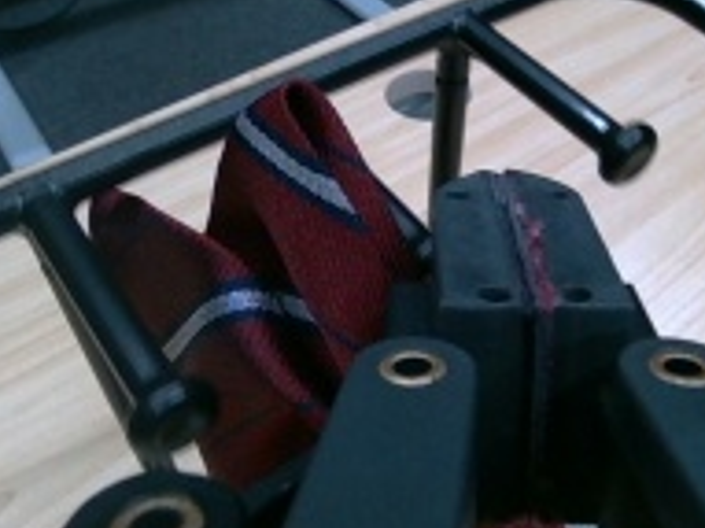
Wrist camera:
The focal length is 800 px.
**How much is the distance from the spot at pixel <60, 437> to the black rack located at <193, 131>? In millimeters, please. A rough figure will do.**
229

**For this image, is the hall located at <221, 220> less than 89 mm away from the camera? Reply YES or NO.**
No hall in this image

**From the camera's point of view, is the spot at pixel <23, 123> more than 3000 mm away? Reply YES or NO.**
NO

